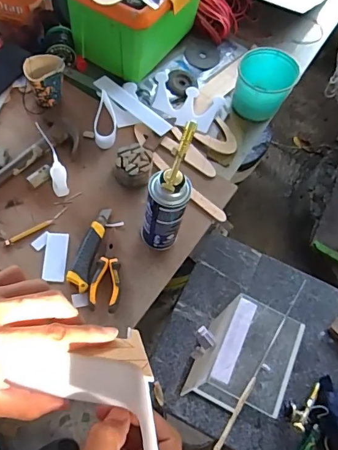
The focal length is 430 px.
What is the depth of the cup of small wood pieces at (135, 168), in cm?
83.8
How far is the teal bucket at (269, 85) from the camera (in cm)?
94.0
